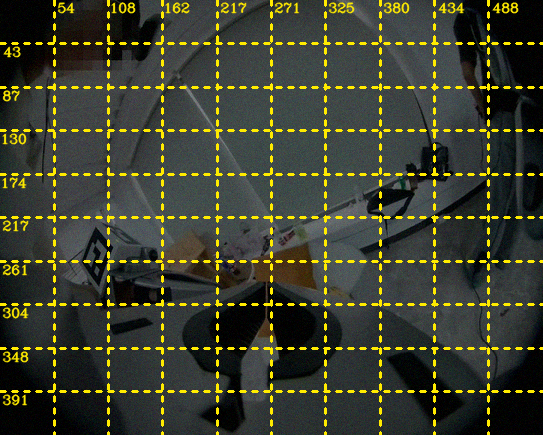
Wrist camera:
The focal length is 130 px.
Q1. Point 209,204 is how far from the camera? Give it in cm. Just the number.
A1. 134.9

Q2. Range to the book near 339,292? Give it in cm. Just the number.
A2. 57.5

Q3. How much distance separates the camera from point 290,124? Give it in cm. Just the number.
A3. 85.6

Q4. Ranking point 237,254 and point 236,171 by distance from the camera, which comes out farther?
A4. point 237,254

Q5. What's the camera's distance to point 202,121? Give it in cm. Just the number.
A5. 95.8

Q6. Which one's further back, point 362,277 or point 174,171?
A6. point 174,171

